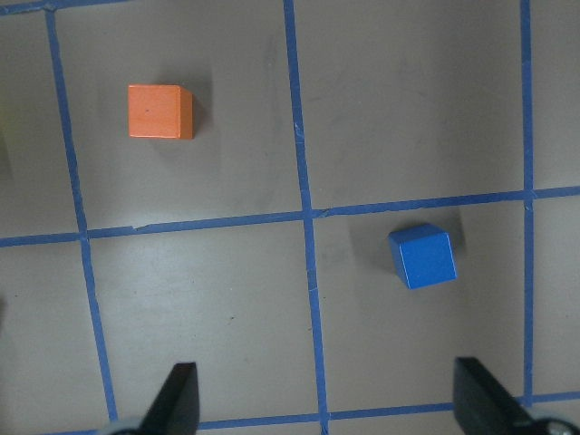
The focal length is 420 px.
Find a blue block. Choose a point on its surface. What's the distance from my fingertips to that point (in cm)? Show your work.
Where the fingertips would meet: at (322, 369), depth ≈ 16.0 cm
Blue block: at (421, 251), depth ≈ 40.7 cm
Forward = object depth - fingertip depth = 40.7 - 16.0 = 24.7 cm
Right of the fingertips ≈ 11.4 cm
Down from the fingertips ≈ -2.5 cm
Total distance = √(forward² + right² + down²) = √(24.7² + 11.4² + (-2.5)²) = 27.3 cm
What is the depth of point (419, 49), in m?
0.427
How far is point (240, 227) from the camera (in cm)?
45.6
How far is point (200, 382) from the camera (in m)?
0.483
